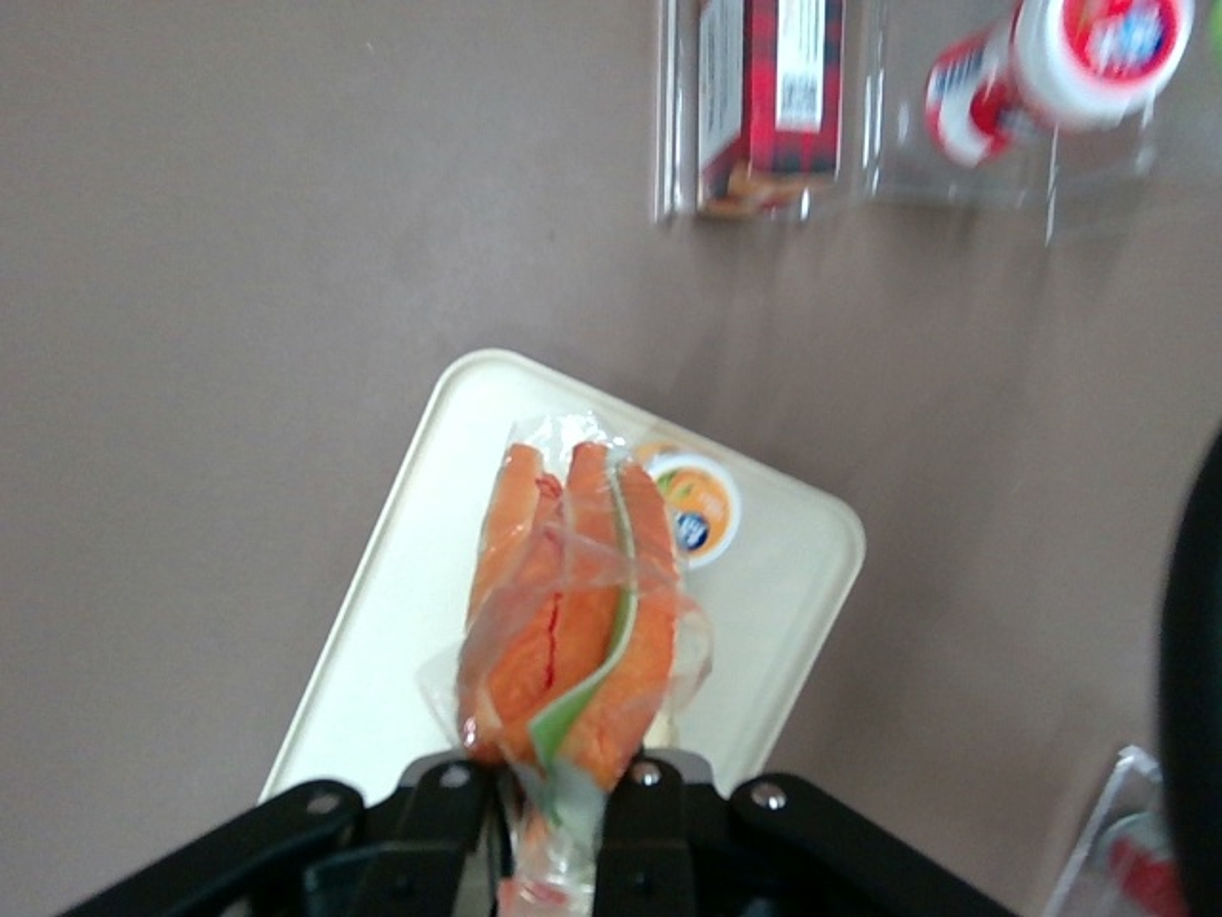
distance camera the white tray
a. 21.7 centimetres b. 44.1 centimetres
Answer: b
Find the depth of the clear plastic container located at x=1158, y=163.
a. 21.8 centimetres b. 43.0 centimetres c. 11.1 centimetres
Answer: b
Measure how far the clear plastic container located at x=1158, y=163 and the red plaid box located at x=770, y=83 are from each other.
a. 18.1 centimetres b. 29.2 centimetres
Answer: b
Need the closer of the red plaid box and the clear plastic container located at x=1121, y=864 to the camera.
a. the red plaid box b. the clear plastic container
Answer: a
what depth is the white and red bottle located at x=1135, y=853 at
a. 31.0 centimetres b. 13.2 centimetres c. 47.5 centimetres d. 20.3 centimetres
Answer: c
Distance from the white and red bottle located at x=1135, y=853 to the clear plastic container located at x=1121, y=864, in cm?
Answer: 1.4 centimetres
